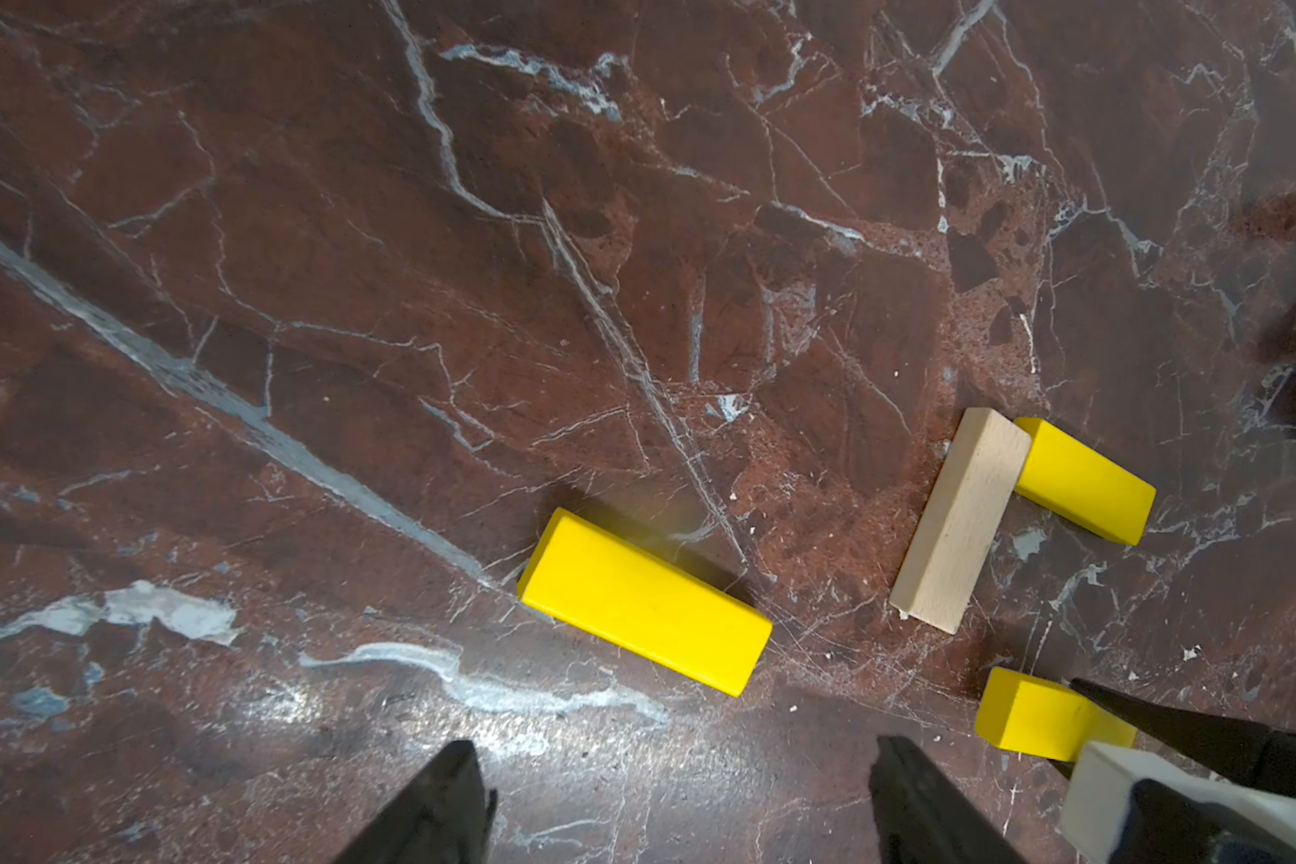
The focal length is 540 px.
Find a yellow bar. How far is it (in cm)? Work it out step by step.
Position in the image: (604, 586)
Endpoints: (534, 551), (756, 662)
Span in the image = √((756 − 534)² + (662 − 551)²) = 248 px
True span ≈ 9.1 cm
Depth = focal length × true span / span in the image = 540 × 9.1 / 248 = 19.8 cm
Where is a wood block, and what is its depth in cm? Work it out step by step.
Position in the image: (988, 452)
Endpoints: (920, 619), (1003, 416)
Span in the image = √((1003 − 920)² + (619 − 416)²) = 219 px
True span ≈ 8.9 cm
Depth = focal length × true span / span in the image = 540 × 8.9 / 219 = 21.9 cm
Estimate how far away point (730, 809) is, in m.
0.224
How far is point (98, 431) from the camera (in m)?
0.146
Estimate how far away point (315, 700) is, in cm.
17.0
